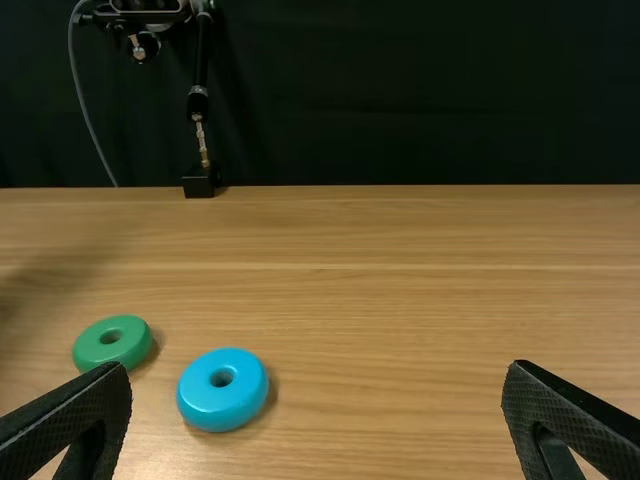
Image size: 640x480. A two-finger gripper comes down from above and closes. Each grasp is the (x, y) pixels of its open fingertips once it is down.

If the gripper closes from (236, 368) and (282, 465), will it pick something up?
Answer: No

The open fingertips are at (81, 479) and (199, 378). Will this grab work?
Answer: No

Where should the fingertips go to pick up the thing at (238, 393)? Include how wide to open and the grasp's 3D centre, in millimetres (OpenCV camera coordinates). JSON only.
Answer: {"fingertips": [[163, 415], [282, 377]], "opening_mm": 84, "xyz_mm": [-62, 110, 275]}

